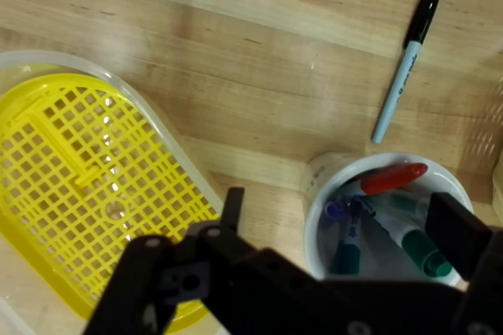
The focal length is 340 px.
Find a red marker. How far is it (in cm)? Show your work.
Position in the image: (393, 178)
Edges: (342, 194), (427, 166)
Span in the image = √((427 − 342)² + (194 − 166)²) = 89 px
Physical span ≈ 4.7 cm
Depth = focal length × physical span ÷ span in the image = 340 × 4.7 ÷ 89 = 18.0 cm
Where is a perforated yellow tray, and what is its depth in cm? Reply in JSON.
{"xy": [85, 195], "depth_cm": 29.1}
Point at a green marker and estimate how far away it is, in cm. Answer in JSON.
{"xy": [420, 249], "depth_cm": 18.0}
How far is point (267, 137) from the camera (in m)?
0.30
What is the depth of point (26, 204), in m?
0.29
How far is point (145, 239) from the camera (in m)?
0.11
